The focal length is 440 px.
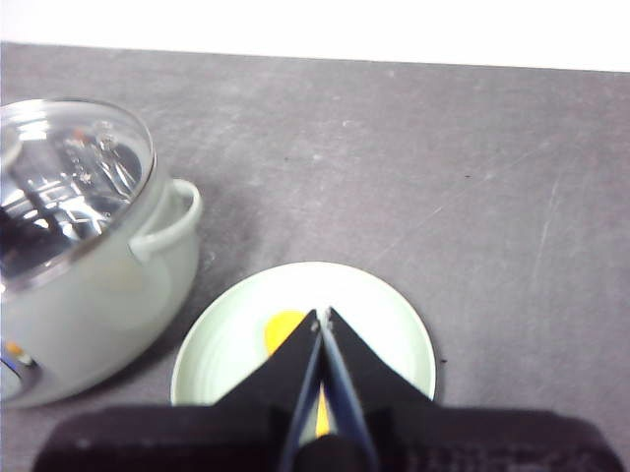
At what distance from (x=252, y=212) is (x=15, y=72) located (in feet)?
2.207

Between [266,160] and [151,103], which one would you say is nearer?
[266,160]

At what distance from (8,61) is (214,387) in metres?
0.900

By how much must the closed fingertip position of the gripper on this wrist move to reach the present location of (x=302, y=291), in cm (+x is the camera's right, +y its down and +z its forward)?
(-1.9, 2.7, 27.8)

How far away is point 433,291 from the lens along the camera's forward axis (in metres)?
0.412

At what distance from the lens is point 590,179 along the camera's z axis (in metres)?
0.501

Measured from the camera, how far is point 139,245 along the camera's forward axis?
31.7 centimetres

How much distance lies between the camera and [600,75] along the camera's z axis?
0.662m

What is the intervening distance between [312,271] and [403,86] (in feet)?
1.334

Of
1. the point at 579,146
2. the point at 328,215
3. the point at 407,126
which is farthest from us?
the point at 407,126

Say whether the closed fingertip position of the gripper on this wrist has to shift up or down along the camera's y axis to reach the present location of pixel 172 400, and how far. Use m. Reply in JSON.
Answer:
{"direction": "down", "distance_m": 0.097}

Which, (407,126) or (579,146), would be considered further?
(407,126)

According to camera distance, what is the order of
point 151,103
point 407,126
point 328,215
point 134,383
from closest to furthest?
point 134,383 → point 328,215 → point 407,126 → point 151,103

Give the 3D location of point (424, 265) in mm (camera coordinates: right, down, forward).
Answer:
(100, 30, 436)

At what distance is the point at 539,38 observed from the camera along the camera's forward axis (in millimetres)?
666

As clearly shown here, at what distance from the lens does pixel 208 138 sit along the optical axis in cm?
63.3

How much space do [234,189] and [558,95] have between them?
47.1 cm

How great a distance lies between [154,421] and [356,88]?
0.694 metres

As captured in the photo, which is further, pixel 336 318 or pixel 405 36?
pixel 405 36

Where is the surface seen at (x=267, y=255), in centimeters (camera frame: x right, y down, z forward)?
(-5.8, 2.2, 46.2)

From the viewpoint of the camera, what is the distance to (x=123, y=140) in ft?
1.270

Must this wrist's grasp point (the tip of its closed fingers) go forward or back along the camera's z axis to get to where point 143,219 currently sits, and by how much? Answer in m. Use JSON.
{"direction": "forward", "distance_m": 0.192}

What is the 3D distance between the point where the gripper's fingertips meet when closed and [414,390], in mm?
51

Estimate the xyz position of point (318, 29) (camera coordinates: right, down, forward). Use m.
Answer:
(-0.008, -0.348, 0.753)

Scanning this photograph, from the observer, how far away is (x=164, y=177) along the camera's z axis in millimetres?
359

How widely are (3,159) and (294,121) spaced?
36.2cm

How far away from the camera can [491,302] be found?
0.398m
